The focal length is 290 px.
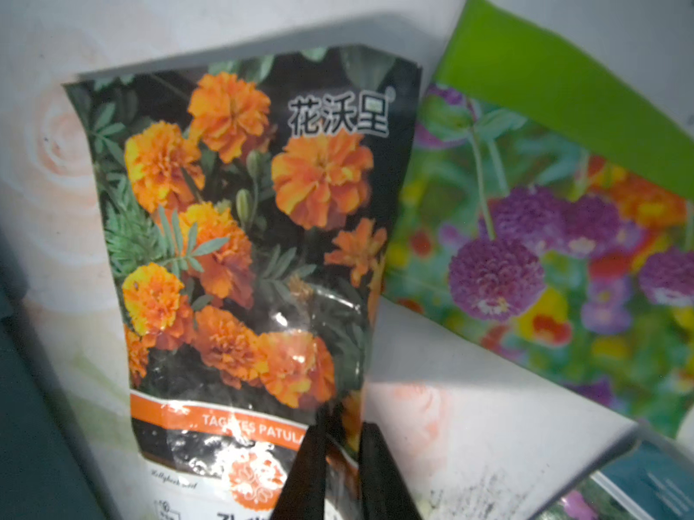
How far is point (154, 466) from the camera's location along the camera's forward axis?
0.115m

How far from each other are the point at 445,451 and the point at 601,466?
5.9 centimetres

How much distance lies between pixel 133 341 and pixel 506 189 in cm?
13.8

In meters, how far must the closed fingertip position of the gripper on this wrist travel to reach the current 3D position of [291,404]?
0.017

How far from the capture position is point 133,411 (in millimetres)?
112

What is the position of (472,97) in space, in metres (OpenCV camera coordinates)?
(0.036, -0.043, 0.087)

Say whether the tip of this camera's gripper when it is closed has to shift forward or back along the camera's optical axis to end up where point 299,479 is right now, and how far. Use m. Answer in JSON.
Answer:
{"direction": "back", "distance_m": 0.025}

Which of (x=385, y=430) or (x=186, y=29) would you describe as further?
(x=385, y=430)

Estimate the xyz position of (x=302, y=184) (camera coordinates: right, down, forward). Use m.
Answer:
(-0.013, -0.020, 0.083)

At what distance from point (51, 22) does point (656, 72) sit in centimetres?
18.3

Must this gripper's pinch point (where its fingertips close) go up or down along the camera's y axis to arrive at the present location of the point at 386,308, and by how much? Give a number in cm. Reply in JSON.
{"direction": "up", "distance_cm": 3.7}

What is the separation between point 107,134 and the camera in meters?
0.092

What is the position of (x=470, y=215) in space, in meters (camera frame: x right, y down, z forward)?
(0.037, -0.012, 0.091)

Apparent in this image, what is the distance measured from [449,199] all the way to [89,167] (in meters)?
0.121

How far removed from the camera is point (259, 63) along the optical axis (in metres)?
0.083

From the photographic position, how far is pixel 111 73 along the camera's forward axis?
9.2cm

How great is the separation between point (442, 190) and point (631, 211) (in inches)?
2.18

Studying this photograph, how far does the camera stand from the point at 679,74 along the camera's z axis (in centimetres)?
8.9

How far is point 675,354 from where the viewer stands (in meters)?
0.095

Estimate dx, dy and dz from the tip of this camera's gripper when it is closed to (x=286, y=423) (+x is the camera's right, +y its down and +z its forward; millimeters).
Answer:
(-17, -1, 3)

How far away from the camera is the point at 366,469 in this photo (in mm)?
73

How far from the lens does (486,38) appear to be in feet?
0.279

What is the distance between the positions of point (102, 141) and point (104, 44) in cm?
2.7

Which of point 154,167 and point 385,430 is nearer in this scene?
point 154,167
